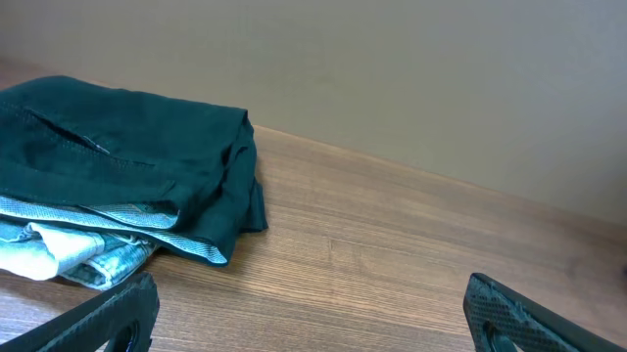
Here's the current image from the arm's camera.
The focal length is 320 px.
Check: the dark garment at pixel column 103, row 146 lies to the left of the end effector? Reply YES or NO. YES.
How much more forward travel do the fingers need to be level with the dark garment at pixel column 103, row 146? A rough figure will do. Still 8 in.
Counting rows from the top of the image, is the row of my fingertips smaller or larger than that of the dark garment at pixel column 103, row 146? The row number is larger for the fingertips.
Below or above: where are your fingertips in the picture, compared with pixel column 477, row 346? The fingertips appear above pixel column 477, row 346 in the picture.
